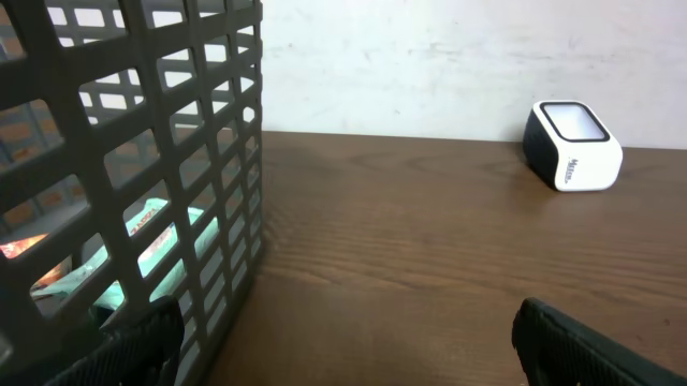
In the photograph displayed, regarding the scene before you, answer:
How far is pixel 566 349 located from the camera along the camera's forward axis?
0.239ft

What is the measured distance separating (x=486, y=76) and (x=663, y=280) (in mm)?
359

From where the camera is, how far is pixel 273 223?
39.8 centimetres

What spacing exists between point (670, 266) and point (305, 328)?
1.177ft

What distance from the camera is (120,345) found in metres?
0.071

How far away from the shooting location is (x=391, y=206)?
427mm

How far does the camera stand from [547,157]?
0.463 meters

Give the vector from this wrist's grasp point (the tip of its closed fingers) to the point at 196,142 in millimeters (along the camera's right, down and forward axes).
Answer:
(-72, -59, 74)

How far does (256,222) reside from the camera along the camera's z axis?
0.298 metres

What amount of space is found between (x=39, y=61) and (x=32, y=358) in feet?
0.257

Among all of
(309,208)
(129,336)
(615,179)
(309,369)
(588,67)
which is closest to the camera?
(129,336)

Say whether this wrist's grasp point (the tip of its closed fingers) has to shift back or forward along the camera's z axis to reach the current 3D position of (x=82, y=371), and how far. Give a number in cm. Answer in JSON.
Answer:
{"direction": "back", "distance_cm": 3.4}

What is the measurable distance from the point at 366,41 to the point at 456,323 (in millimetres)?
432

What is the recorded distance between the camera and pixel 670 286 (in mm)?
318

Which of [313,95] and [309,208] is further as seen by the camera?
[313,95]

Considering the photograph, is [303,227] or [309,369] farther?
[303,227]

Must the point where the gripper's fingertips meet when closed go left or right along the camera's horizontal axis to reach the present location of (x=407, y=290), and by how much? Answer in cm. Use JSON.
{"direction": "right", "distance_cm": 5.6}

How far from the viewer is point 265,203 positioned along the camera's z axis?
43.3cm

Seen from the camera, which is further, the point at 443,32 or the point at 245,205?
the point at 443,32

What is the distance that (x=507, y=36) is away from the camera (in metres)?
0.518

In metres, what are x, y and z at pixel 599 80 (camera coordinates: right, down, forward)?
(0.396, -0.177, 0.539)

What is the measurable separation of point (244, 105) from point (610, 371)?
215 millimetres

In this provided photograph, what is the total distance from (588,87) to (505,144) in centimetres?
14.9

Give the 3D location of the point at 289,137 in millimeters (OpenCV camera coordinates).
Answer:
(-99, -97, 604)

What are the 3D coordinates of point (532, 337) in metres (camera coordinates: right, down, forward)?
(0.046, 0.036, 0.086)

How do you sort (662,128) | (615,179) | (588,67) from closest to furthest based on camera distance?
(615,179), (588,67), (662,128)

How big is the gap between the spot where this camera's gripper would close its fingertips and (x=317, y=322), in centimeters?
20.5
